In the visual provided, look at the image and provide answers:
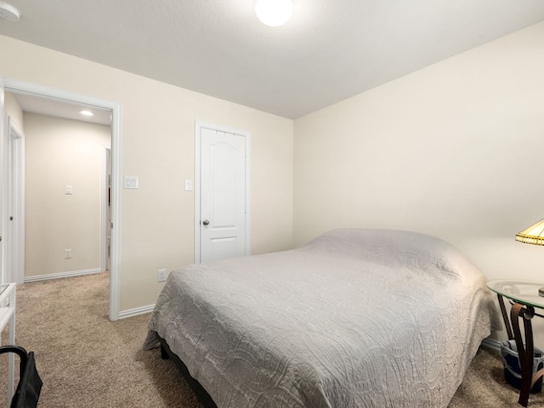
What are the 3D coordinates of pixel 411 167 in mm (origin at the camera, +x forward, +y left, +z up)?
(2463, -1339, 347)

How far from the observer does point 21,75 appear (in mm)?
2037

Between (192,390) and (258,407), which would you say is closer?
(258,407)

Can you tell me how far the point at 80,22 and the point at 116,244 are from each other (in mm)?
1773

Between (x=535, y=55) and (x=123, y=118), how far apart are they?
335 cm

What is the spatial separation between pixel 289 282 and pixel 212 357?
2.02 ft

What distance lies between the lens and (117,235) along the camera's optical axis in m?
2.42

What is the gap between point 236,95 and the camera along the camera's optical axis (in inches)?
117

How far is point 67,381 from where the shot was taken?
1576mm

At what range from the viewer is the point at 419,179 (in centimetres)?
241

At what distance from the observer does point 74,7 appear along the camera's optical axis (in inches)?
66.0

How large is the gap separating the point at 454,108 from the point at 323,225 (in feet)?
5.92

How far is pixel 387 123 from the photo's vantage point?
8.71 feet

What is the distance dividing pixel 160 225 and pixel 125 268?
511 mm

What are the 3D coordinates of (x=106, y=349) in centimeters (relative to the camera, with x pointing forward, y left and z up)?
(193, 124, -109)

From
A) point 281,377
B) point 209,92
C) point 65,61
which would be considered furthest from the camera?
point 209,92

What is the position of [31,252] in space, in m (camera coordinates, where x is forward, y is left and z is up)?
(3.53, 3.32, -0.67)

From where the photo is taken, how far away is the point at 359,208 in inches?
114

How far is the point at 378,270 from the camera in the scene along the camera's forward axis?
1910 mm

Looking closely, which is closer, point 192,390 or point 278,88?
point 192,390

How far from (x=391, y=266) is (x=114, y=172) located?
2.60 m

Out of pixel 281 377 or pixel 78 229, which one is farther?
pixel 78 229

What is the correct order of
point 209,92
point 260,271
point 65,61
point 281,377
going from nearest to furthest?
point 281,377 < point 260,271 < point 65,61 < point 209,92
